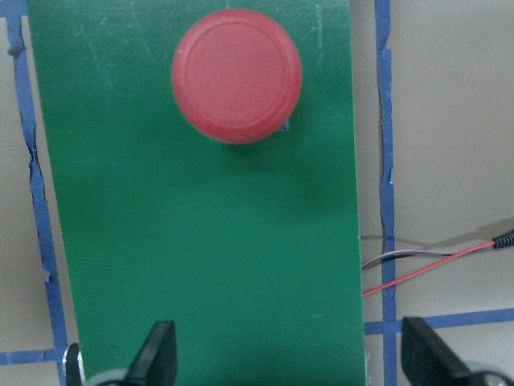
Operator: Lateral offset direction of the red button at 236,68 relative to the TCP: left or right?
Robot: left
